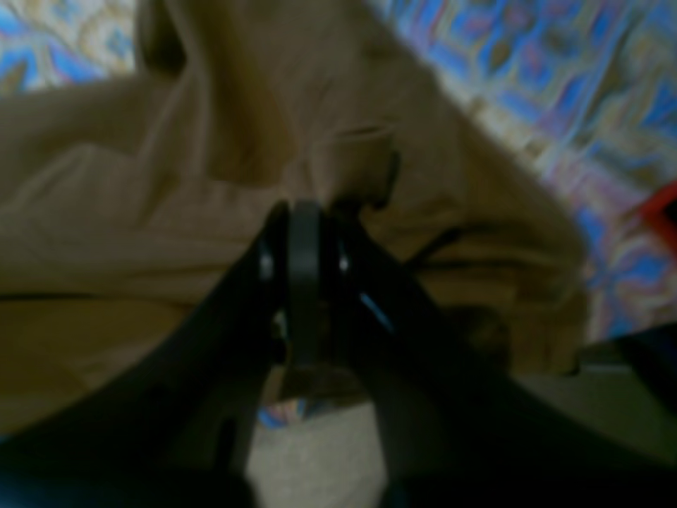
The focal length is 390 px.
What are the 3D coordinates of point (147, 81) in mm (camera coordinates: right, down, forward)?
(-77, -70, 152)

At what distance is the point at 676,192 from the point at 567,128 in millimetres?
56

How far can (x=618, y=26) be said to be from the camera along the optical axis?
0.20 metres

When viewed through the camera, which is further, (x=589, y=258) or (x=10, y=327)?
(x=589, y=258)

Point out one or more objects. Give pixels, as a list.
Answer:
- t-shirt (77, 246)

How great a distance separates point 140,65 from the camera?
154 millimetres

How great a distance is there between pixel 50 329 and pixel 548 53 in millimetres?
252

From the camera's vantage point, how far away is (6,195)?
0.459 feet

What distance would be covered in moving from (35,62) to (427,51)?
0.582ft

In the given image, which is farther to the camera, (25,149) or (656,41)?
(656,41)

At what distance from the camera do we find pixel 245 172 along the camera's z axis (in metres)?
0.15

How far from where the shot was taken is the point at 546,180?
0.605 ft

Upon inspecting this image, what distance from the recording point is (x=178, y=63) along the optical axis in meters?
0.15

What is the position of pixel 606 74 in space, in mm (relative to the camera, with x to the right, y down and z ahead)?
(131, -88, 196)

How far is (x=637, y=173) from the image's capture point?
19.2 centimetres

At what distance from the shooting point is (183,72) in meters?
0.15

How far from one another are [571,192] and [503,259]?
0.06 meters
